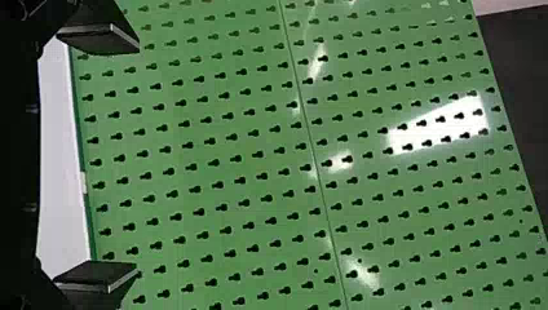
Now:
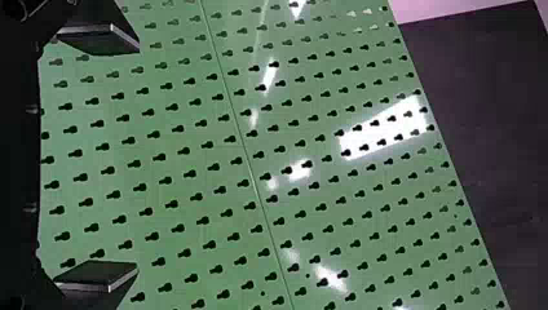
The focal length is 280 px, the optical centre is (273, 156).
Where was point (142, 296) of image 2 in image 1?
[211, 258]
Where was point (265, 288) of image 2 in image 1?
[319, 266]
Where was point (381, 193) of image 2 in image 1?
[441, 190]
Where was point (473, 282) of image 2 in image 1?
[534, 292]
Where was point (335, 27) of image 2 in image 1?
[407, 19]
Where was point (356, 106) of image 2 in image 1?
[422, 101]
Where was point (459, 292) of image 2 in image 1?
[517, 300]
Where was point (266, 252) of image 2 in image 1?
[322, 234]
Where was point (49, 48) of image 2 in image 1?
hidden
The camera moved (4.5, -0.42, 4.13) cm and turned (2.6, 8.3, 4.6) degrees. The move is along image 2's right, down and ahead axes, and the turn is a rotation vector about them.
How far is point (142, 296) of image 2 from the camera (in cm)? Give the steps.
Match in image 1: (211, 258)
Lens distortion: small
Corrected for the turn = (211, 258) rotated by (-2.6, -8.3, -4.6) degrees = (175, 284)
Shift in x = 175 - 142 = 33 px
Pixels from centre = 175 - 273 = -98 px
Depth = (focal length × move right - pixels from centre × move ahead) / shift = (280 × 4.5 - (-98) × 4.13) / 33 = (1260 - (-404.74)) / 33 = 1664.74 / 33 = 50.4 cm
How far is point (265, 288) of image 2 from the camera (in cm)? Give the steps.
Match in image 1: (319, 266)
Lens distortion: small
Corrected for the turn = (319, 266) rotated by (-2.6, -8.3, -4.6) degrees = (288, 277)
Shift in x = 288 - 265 = 23 px
Pixels from centre = 288 - 273 = 15 px
Depth = (focal length × move right - pixels from centre × move ahead) / shift = (280 × 4.5 - 15 × 4.13) / 23 = (1260 - 61.95) / 23 = 1198.05 / 23 = 52.1 cm
